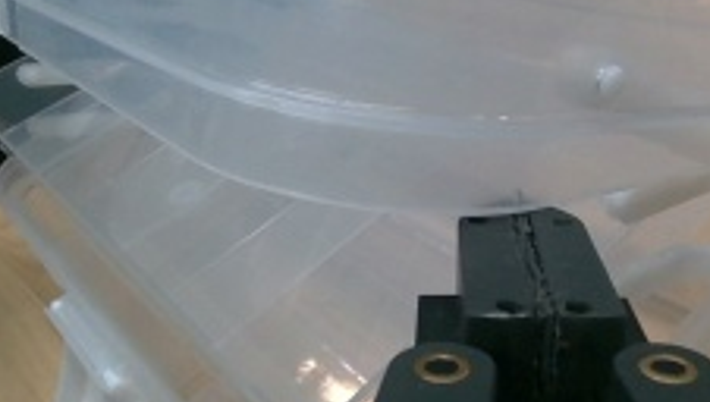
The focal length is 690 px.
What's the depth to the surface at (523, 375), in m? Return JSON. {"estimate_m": 0.078}
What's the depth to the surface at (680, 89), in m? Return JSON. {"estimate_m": 0.145}
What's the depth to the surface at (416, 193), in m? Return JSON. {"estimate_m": 0.115}
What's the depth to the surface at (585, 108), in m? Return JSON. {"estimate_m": 0.128}
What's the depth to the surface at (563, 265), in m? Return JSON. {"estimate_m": 0.089}
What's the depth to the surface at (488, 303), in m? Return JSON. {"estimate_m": 0.081}
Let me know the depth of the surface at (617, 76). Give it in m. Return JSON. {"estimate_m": 0.130}
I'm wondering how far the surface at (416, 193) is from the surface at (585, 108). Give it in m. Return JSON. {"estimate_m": 0.040}
